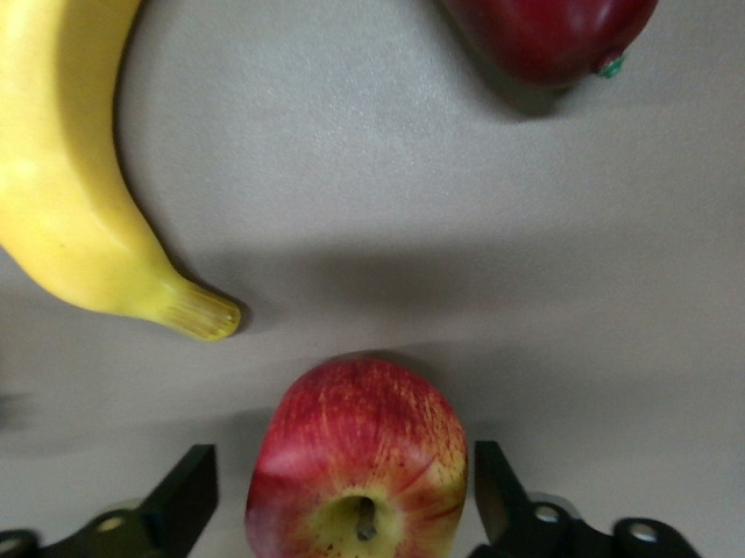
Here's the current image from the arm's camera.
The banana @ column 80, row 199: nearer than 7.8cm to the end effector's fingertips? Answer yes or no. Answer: No.
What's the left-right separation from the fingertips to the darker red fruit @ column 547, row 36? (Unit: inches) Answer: Right 2.1in.
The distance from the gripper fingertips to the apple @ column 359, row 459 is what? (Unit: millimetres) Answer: 49mm.
